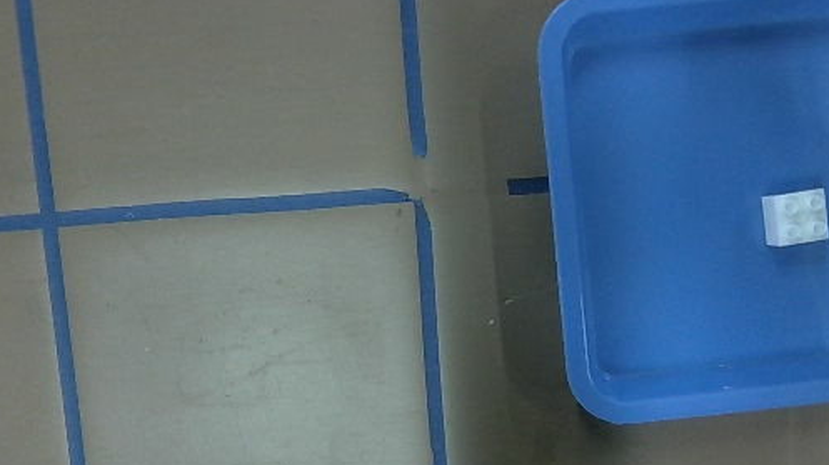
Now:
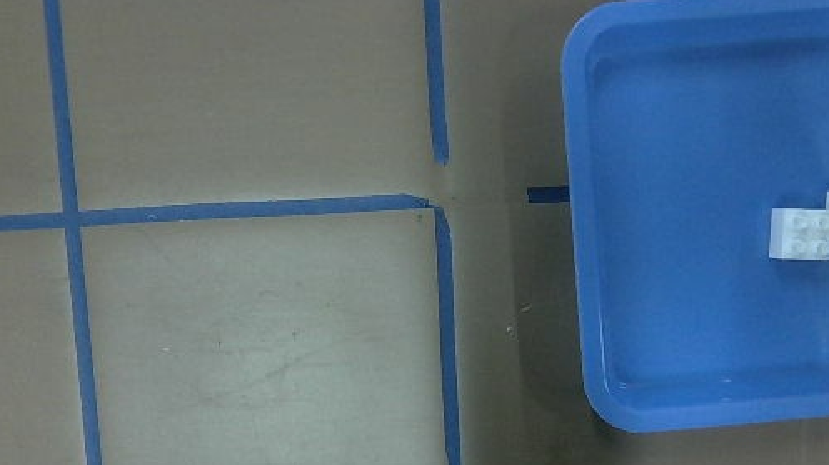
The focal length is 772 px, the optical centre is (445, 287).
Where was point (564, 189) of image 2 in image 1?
[544, 179]
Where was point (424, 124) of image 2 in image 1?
[402, 116]
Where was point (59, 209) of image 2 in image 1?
[35, 210]
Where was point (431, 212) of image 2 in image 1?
[411, 206]
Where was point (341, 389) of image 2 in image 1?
[324, 385]
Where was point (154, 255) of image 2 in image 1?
[132, 255]
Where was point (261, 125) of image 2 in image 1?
[237, 121]
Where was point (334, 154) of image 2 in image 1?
[311, 149]
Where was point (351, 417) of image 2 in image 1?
[334, 414]
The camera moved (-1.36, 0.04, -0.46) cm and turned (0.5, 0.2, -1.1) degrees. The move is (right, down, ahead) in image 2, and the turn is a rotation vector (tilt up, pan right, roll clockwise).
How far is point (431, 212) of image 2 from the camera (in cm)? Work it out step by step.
In image 1: (411, 206)
Lens distortion: small
With the camera's turn undone = (411, 206) rotated by (-0.5, -0.2, 1.1) degrees = (410, 212)
Shift in x = 410 - 431 = -21 px
Pixels from centre = 410 - 445 = -35 px
Depth = (focal length * move right - pixels from centre * move ahead) / shift = (772 * (-1.36) - (-35) * (-0.46)) / (-21) = (-1049.92 - 16.1) / (-21) = -1066.02 / (-21) = 50.8 cm
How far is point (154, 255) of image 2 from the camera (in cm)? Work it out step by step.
In image 1: (132, 255)
Lens distortion: small
With the camera's turn undone = (132, 255) rotated by (-0.5, -0.2, 1.1) degrees = (130, 256)
Shift in x = 130 - 154 = -24 px
Pixels from centre = 130 - 445 = -315 px
Depth = (focal length * move right - pixels from centre * move ahead) / shift = (772 * (-1.36) - (-315) * (-0.46)) / (-24) = (-1049.92 - 144.9) / (-24) = -1194.82 / (-24) = 49.8 cm
